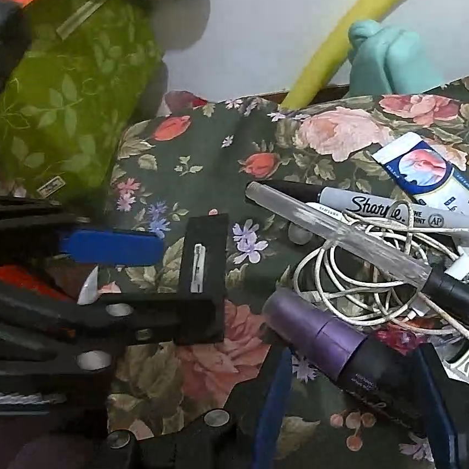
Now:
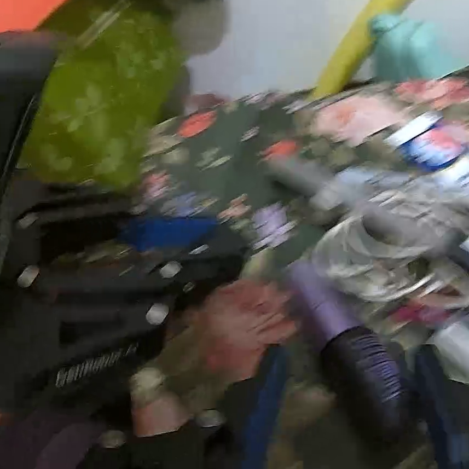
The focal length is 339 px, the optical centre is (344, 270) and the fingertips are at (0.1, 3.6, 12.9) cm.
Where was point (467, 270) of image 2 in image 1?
[450, 296]
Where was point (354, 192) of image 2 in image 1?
[337, 214]
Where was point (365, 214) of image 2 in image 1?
[348, 237]
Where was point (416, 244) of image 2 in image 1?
[400, 269]
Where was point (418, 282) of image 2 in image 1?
[402, 306]
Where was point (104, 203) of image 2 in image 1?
[59, 213]
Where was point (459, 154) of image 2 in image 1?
[444, 176]
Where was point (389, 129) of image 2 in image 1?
[374, 147]
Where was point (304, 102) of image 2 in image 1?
[286, 111]
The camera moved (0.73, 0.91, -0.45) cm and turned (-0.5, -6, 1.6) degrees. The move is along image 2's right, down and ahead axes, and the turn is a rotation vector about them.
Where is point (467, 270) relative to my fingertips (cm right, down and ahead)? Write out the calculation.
Same point in image 1: (450, 296)
Lens distortion: small
Corrected for the turn = (450, 296) rotated by (0.5, 6, -1.6) degrees = (491, 290)
Shift in x = 491 - 467 = 24 px
Pixels from centre = 491 - 344 = 147 px
Depth = (focal length * move right - pixels from centre * move ahead) / shift = (339 * 0.73 - 147 * (-0.45)) / 24 = (247.47 - (-66.15)) / 24 = 313.62 / 24 = 13.1 cm
Right of the camera ~ 4.9 cm
Down from the camera ~ 0.0 cm
Offset = (right, down, depth) - fingertips = (4.9, 0.0, 13.1) - (0.1, 3.6, 12.9) = (4.8, -3.6, 0.2) cm
Is that point where the fingertips would close? no
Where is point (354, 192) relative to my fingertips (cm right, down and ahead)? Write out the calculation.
Same point in image 1: (337, 214)
Lens distortion: small
Corrected for the turn = (337, 214) rotated by (0.5, 6, -1.6) degrees = (371, 210)
Shift in y = 210 - 192 = 18 px
Pixels from centre = 210 - 270 = -60 px
Depth = (focal length * move down - pixels from centre * move ahead) / shift = (339 * 0.91 - (-60) * (-0.45)) / 18 = (308.49 - 27) / 18 = 281.49 / 18 = 15.6 cm
Right of the camera = (x - centre x) * depth / focal length = (354 - 344) * 15.6 / 339 = 0.5 cm
Down from the camera = (y - centre y) * depth / focal length = (192 - 270) * 15.6 / 339 = -3.6 cm
Offset = (right, down, depth) - fingertips = (0.5, -3.6, 15.6) - (0.1, 3.6, 12.9) = (0.4, -7.2, 2.7) cm
Is that point where the fingertips would close? no
